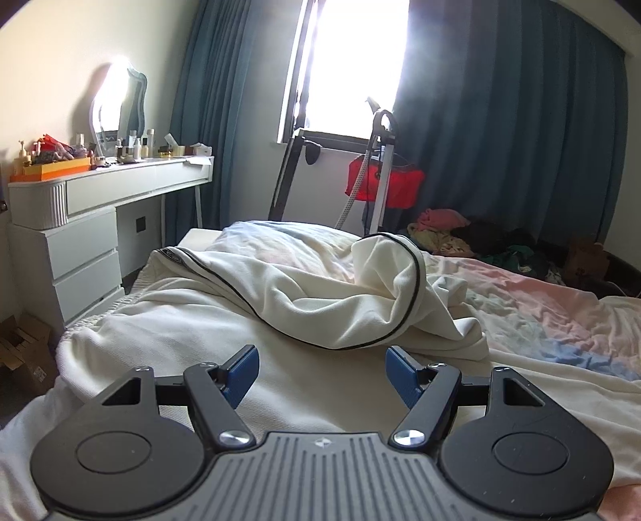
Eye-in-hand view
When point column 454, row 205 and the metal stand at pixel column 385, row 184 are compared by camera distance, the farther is point column 454, row 205.
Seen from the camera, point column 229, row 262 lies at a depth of 42.3 cm.
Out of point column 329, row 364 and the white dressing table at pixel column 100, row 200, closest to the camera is point column 329, row 364.
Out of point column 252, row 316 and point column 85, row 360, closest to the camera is point column 85, row 360.
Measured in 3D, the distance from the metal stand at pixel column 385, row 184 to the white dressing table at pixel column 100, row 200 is 112.8 cm.
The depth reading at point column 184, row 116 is 158.6 cm.
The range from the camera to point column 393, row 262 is 33.7 cm.
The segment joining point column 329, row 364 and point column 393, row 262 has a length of 13.5 cm.
